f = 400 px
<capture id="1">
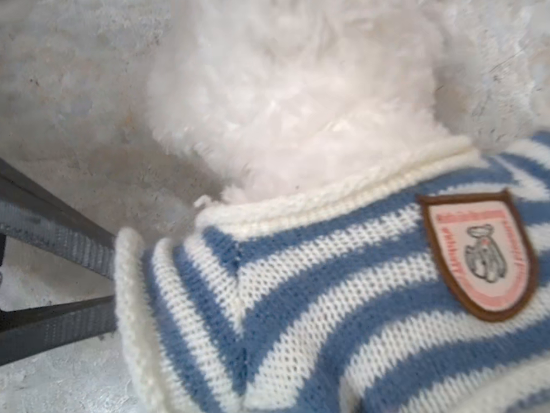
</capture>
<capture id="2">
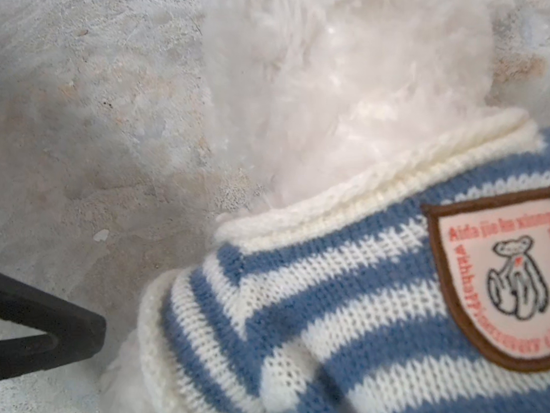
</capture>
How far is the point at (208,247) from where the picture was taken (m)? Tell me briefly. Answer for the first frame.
It's roughly 0.118m from the lens.
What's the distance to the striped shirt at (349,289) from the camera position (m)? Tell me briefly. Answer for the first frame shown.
About 0.099m from the camera.
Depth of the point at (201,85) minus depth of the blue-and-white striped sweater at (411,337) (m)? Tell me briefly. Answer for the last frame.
Roughly 0.174m.
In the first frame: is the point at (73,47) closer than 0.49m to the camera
yes
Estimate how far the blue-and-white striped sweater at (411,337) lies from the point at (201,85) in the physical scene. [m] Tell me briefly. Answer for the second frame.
Estimated: 0.210m.
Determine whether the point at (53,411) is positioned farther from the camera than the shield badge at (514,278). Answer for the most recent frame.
yes
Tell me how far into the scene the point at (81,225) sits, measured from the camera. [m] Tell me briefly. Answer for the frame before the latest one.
That's 0.138m.
